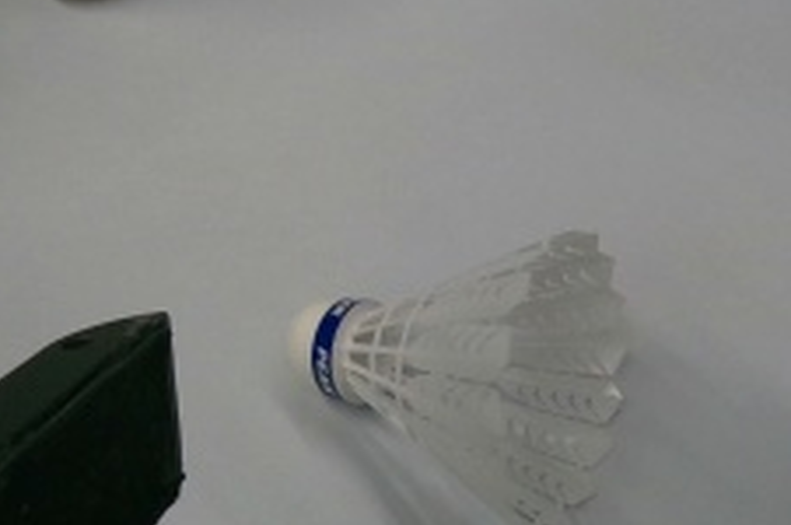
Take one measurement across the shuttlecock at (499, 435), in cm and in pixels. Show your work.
Real size ≈ 5.6 cm
Opposite edges: (451, 281), (526, 522)
Size in the image = sqrt((526 - 451)^2 + (522 - 281)^2) = 252 px
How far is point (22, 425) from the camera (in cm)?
6.5
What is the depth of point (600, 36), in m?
0.285
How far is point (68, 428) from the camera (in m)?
0.069
